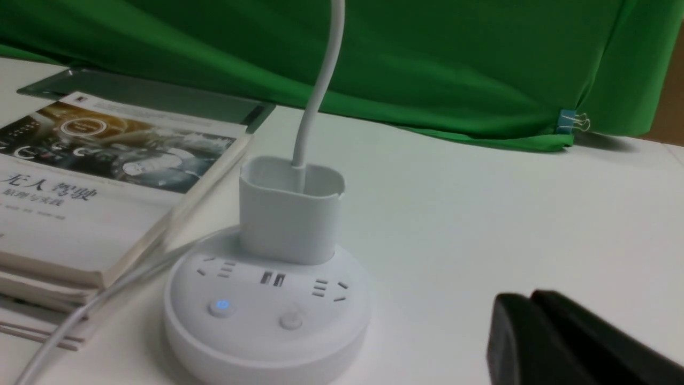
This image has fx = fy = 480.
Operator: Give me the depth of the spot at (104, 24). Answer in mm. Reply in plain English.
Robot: From the viewpoint of this photo, the spot at (104, 24) is 582 mm away.
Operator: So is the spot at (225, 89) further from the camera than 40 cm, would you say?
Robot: Yes.
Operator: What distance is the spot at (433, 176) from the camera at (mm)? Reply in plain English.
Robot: The distance from the camera to the spot at (433, 176) is 511 mm.
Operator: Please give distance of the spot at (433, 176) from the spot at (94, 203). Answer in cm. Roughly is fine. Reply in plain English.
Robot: The distance from the spot at (433, 176) to the spot at (94, 203) is 32 cm.
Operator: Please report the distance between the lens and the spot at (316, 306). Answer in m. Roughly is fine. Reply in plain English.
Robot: The estimated depth of the spot at (316, 306) from the camera is 0.30 m.
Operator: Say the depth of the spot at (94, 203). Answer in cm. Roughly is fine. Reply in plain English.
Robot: The spot at (94, 203) lies at roughly 35 cm from the camera.
